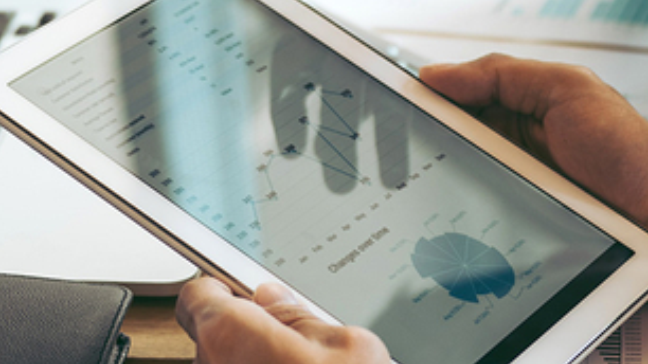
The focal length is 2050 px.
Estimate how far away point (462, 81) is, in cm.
88.1
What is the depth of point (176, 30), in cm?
86.7
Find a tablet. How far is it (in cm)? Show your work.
Location: (327, 178)
Edge pixels: (47, 26), (606, 331)
Span in pixels = sqrt((606 - 47)^2 + (331 - 26)^2) = 637 px
True span: about 25.6 cm
Distance = focal length * true span / span in pixels = 2050 * 25.6 / 637 = 82.4 cm
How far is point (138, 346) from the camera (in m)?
0.83
